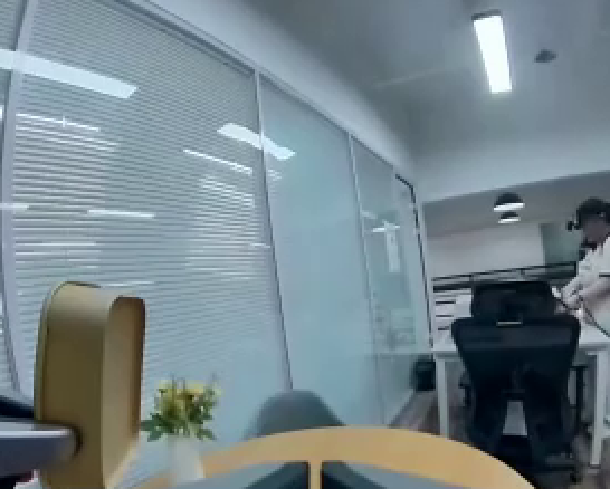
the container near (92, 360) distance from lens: 0.19 metres
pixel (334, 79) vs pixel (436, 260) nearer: pixel (334, 79)
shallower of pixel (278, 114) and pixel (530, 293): pixel (530, 293)
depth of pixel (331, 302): 2.03 metres
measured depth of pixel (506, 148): 3.90 metres
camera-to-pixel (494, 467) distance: 0.63 metres
